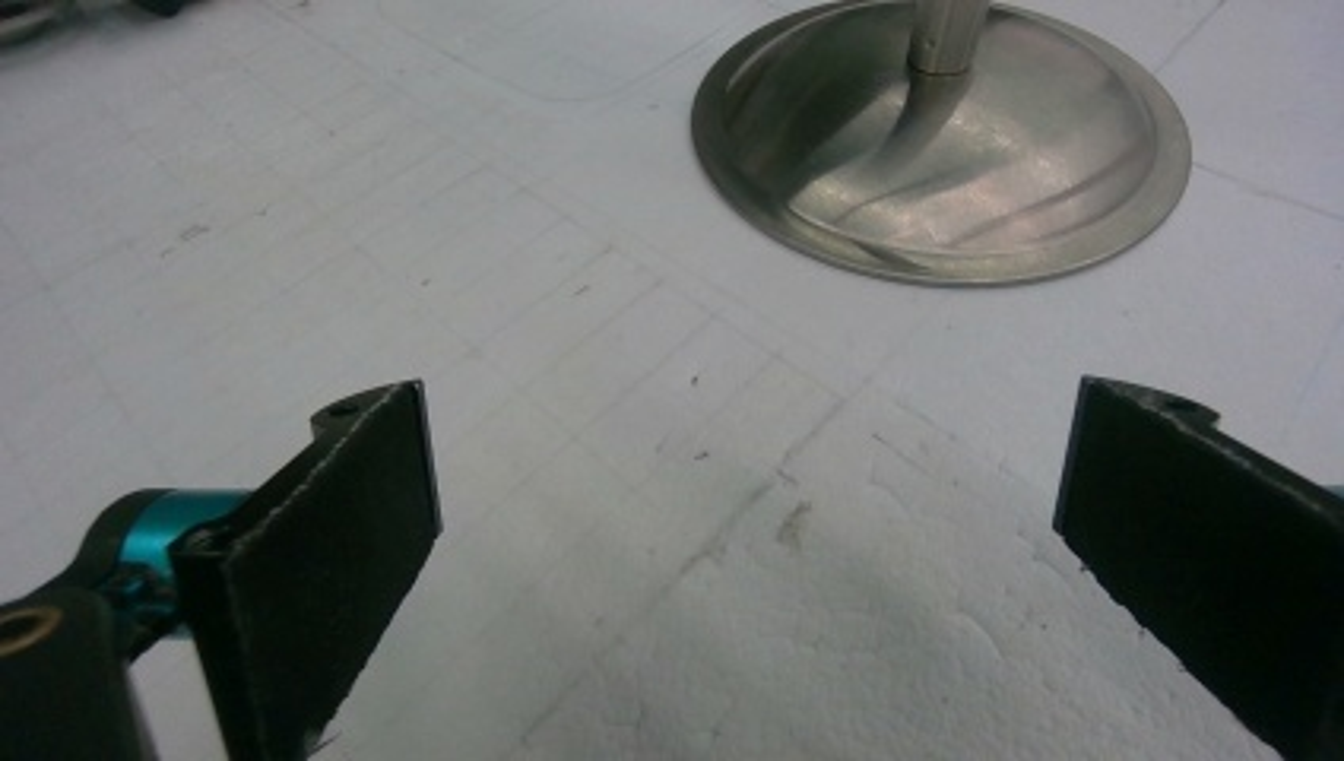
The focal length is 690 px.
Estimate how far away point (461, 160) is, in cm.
22.0
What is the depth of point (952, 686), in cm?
11.9
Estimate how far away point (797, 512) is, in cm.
14.1
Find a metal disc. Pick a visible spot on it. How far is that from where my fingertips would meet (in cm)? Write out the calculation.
Where the fingertips would meet: at (725, 420), depth ~ 11.2 cm
Metal disc: at (990, 175), depth ~ 19.1 cm
Ahead = object depth - fingertip depth = 19.1 - 11.2 = 7.9 cm
Right of the fingertips ~ 8.0 cm
Down from the fingertips ~ -6.3 cm
Distance = sqrt(ahead**2 + right**2 + down**2) = sqrt(7.9**2 + 8.0**2 + (-6.3)**2) = 12.9 cm
